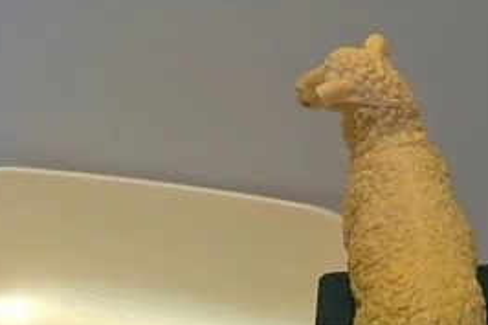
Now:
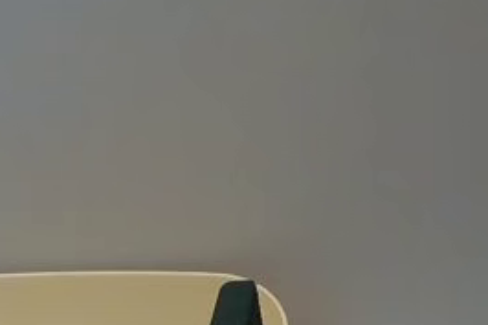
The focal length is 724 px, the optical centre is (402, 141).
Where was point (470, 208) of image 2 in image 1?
out of view
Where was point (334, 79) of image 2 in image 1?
[475, 11]
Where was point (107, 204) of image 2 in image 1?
[198, 114]
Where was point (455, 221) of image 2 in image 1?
out of view
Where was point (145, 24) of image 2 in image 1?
out of view
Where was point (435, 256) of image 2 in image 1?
out of view
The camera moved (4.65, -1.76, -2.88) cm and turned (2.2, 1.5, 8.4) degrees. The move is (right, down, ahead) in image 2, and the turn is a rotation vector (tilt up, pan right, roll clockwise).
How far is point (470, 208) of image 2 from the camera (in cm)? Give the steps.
In image 1: out of view, so can't triangulate
Depth ≈ 36.2 cm
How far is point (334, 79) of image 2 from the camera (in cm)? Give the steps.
In image 1: (475, 11)
Lens distortion: small
Corrected for the turn = (475, 11) rotated by (-2.2, -1.5, -8.4) degrees = (438, 32)
Parallax in x = 438 - 334 = 104 px
Pixels from centre = 438 - 402 = 36 px
Depth = (focal length * move right - pixels from centre * move ahead) / parallax = (724 * 4.65 - 36 * (-2.88)) / 104 = (3366.6 - (-103.68)) / 104 = 3470.28 / 104 = 33.4 cm
